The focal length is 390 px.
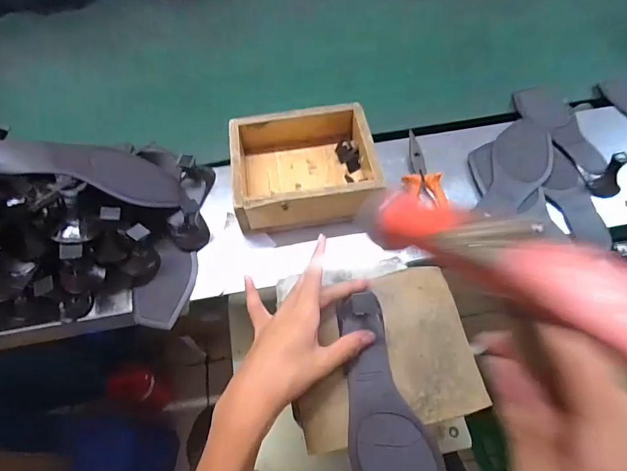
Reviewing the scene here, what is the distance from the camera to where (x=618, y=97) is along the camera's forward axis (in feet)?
2.013

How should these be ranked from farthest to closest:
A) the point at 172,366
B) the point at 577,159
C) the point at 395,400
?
1. the point at 172,366
2. the point at 577,159
3. the point at 395,400

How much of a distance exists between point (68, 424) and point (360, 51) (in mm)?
948

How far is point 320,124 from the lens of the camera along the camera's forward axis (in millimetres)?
532

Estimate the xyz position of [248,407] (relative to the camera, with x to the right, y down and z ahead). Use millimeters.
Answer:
(-52, 137, 314)

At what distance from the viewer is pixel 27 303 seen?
0.449m

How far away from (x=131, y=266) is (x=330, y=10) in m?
0.637

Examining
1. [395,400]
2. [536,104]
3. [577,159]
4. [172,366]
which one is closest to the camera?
[395,400]

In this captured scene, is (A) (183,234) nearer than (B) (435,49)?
Yes

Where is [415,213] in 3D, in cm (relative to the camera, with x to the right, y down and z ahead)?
(13.3, -2.9, 51.3)

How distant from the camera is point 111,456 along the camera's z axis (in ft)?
2.666

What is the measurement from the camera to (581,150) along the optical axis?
0.538 meters

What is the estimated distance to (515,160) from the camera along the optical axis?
0.531 metres

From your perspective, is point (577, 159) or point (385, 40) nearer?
point (577, 159)

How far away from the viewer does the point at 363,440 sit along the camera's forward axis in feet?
1.166

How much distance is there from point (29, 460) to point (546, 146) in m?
0.979

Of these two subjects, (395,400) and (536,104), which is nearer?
(395,400)

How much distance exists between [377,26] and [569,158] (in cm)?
46.1

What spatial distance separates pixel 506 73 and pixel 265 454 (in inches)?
29.03

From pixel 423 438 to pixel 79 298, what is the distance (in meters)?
0.396

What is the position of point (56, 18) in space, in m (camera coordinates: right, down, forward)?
(-0.513, -0.433, 0.783)

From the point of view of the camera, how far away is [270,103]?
78.5 centimetres

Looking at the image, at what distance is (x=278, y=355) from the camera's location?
0.338 m
